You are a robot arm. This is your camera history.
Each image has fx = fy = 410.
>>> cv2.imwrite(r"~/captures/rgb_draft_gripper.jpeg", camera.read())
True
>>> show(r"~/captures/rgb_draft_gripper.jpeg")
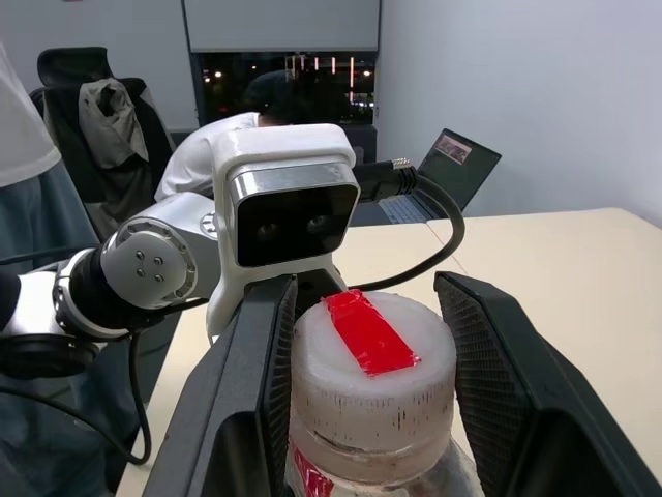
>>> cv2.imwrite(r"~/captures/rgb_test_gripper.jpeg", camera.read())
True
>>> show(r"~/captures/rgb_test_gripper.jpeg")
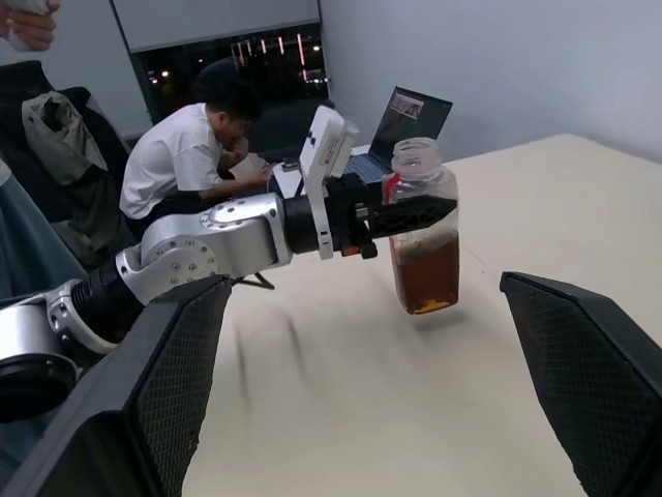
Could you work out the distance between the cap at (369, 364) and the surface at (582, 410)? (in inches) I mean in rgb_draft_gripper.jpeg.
around 1.4 inches

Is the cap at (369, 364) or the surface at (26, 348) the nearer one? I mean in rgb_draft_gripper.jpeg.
the cap at (369, 364)

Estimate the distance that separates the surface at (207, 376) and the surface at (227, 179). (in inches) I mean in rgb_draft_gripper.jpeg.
around 2.7 inches

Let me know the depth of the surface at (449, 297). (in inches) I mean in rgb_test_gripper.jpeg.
around 14.4 inches

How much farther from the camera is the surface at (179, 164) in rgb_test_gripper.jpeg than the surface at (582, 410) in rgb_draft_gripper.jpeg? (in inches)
40.5 inches

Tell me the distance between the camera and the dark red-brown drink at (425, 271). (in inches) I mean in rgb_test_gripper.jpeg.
around 13.8 inches

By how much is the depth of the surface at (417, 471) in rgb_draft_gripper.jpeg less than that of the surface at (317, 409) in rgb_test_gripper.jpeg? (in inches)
9.2 inches

